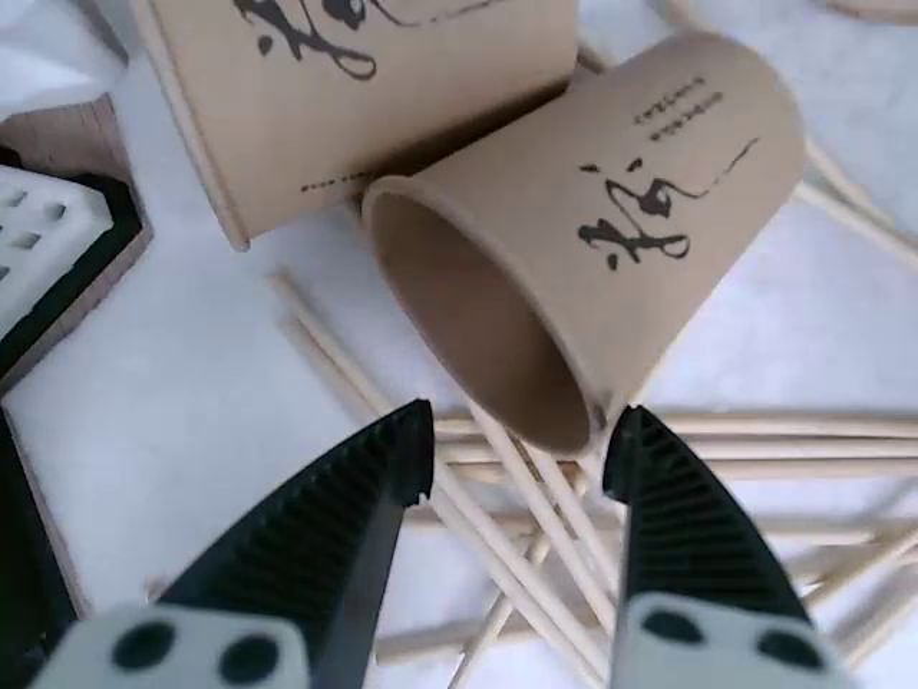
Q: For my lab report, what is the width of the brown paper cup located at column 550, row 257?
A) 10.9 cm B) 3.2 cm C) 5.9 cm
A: C)
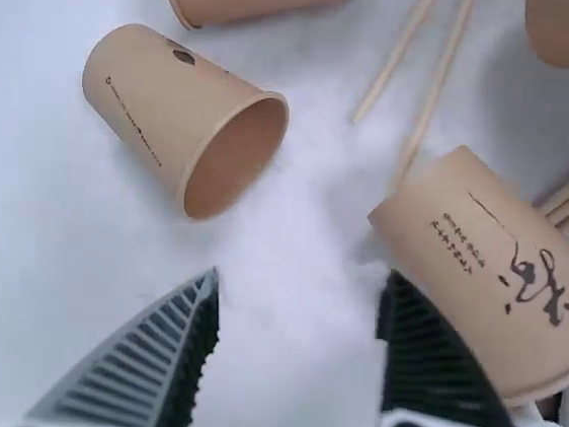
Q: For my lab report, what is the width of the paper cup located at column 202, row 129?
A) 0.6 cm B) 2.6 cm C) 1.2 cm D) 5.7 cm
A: D)
